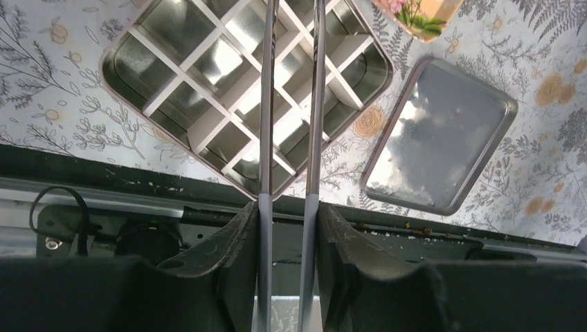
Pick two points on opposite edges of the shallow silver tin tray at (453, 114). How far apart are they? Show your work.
True size ≈ 19.0 cm
Edge pixels: (407, 206), (472, 77)
Size in pixels = √((472 − 407)² + (206 − 77)²) = 144 px
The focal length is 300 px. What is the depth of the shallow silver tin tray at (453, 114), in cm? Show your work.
Depth = focal length × true size / size in pixels = 300 × 19.0 / 144 = 39.6 cm
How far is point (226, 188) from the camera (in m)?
0.35
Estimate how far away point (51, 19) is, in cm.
22.9
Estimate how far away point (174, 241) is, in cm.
31.8
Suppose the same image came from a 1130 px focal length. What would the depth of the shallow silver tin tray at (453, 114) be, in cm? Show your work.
Depth = focal length × true size / size in pixels = 1130 × 19.0 / 144 = 149.1 cm
